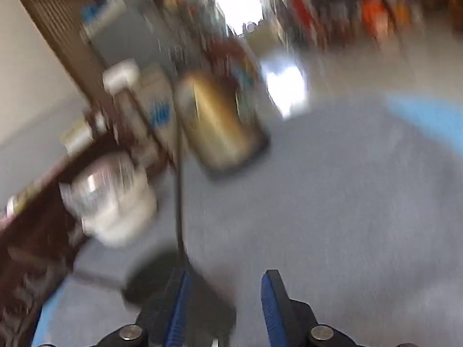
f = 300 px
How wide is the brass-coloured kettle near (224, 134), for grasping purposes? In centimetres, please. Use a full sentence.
The real width of the brass-coloured kettle near (224, 134) is roughly 12.0 centimetres.

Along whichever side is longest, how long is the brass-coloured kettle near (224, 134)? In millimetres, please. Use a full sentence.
Measured along its longest side, the brass-coloured kettle near (224, 134) is about 207 millimetres.

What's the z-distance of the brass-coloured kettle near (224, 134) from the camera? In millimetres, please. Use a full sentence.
In this image, the depth of the brass-coloured kettle near (224, 134) is roughly 537 millimetres.

